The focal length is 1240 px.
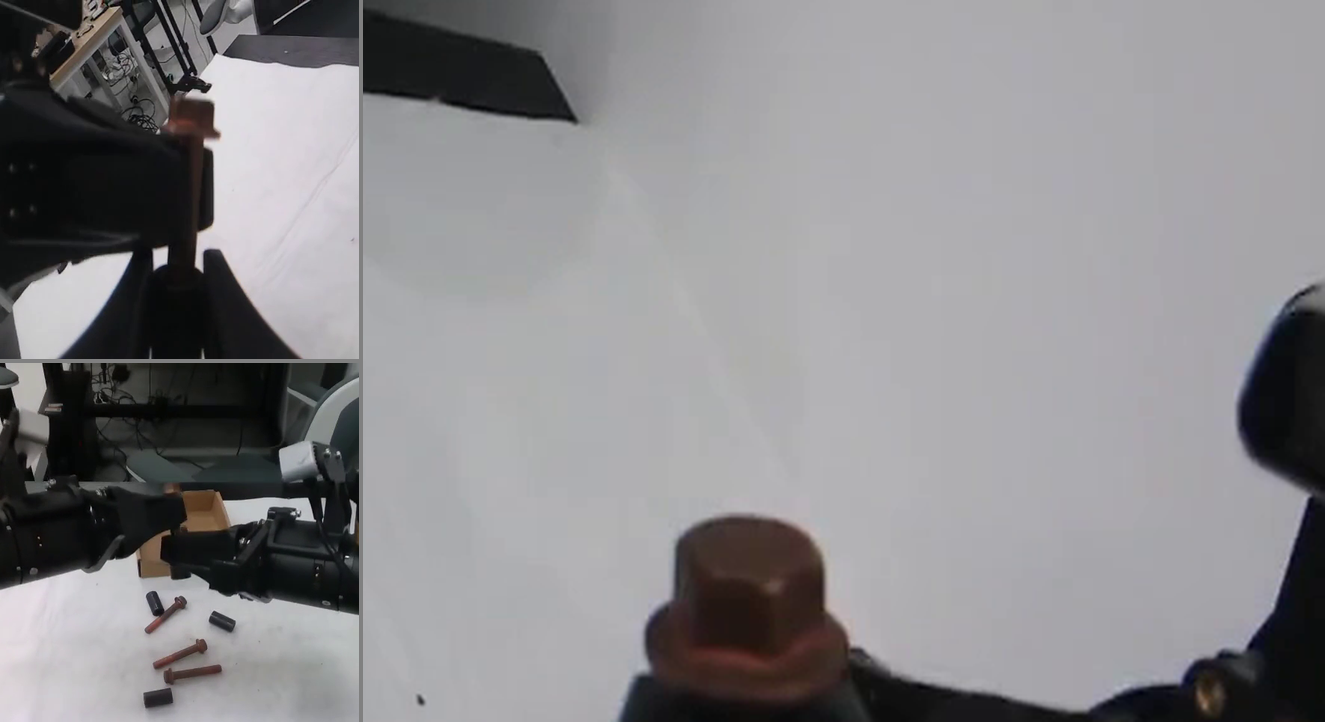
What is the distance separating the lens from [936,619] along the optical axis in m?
0.561

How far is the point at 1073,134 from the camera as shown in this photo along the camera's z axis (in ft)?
1.681

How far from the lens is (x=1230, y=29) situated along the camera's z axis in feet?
1.588

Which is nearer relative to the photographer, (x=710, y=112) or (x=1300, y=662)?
(x=1300, y=662)

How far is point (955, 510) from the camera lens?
55.1 centimetres

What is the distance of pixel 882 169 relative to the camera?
0.552 meters

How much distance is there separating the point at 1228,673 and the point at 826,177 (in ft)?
1.378

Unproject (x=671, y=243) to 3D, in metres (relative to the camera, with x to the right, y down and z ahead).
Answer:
(-0.084, -0.057, 0.606)

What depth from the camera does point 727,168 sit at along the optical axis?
58.8 centimetres

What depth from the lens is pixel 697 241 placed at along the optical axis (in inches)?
23.56

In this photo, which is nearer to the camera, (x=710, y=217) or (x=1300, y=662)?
(x=1300, y=662)

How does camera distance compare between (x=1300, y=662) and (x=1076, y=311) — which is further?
(x=1076, y=311)

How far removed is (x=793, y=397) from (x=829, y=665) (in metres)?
0.477

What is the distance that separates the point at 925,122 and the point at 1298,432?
38.7 cm

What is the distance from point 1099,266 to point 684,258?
0.657 ft

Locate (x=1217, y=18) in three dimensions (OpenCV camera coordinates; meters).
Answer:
(0.137, -0.127, 0.486)

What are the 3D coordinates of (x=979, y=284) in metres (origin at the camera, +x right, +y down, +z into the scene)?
(0.057, -0.032, 0.536)

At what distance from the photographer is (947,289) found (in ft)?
1.783

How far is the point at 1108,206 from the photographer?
0.510 m

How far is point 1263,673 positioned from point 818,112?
429mm

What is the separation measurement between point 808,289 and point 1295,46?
8.60 inches
